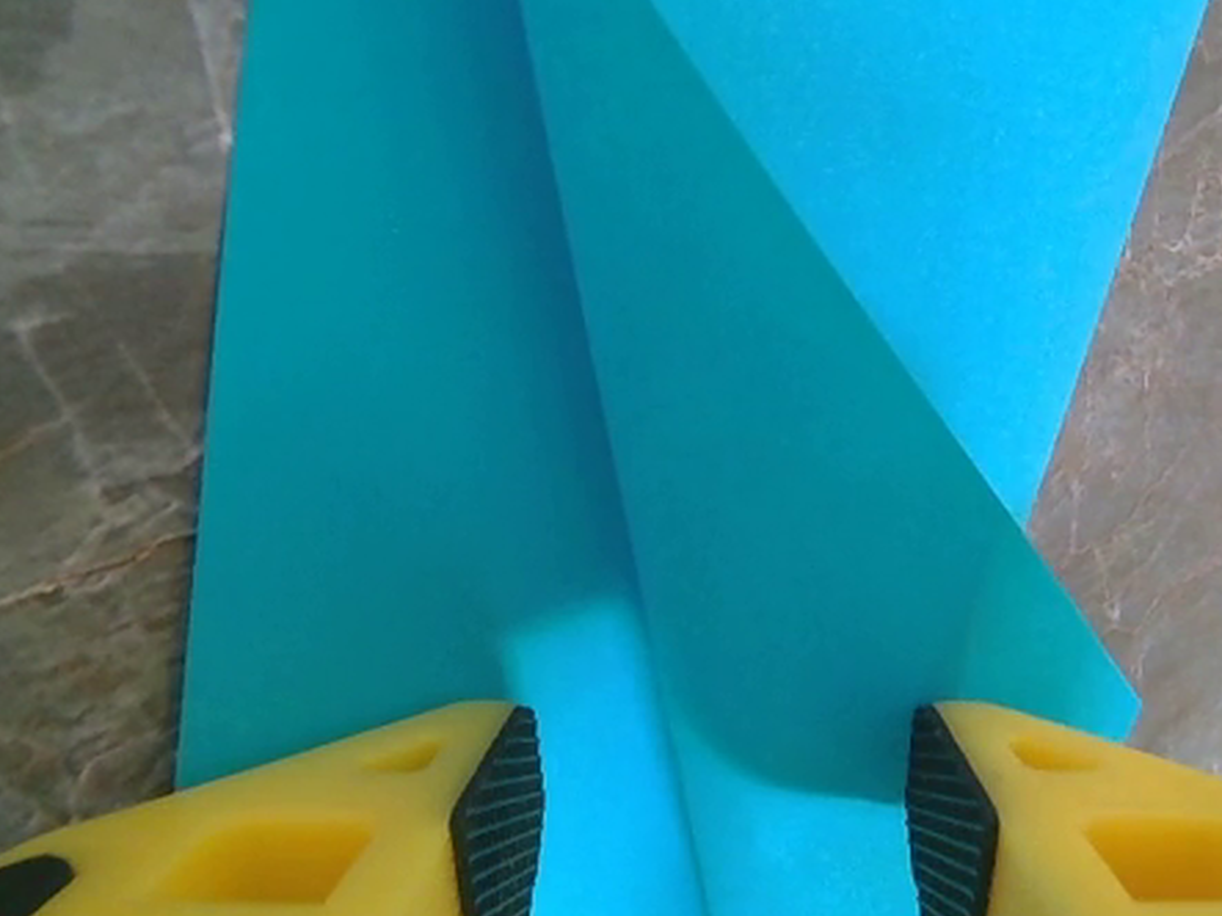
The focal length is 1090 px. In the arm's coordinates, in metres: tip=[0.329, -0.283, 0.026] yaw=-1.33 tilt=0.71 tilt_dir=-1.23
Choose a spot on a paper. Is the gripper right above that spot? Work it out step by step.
Paper: at (696, 150)
Where the gripper would land: (677, 710)
Error right in the image: about 0.004 m
Error up in the image: about 0.050 m
Image right, in the arm's axes = (cos(yaw), sin(yaw)) = (cos(-1.33), sin(-1.33)) = (0.238, -0.971)
Image up, in the arm's axes = (-sin(yaw), cos(yaw)) = (0.971, 0.238)
Move = error right * image right + error up * image up = 0.004 * (0.238, -0.971) + 0.050 * (0.971, 0.238) = (0.050, 0.008) m
Target = tip + move = (0.329, -0.283) + (0.050, 0.008) = (0.379, -0.275) m
Length of the move = sqrt(0.050^2 + 0.008^2) = 0.051 m
Lined up (within 0.02 m)? 0.051 >= 0.02, so no
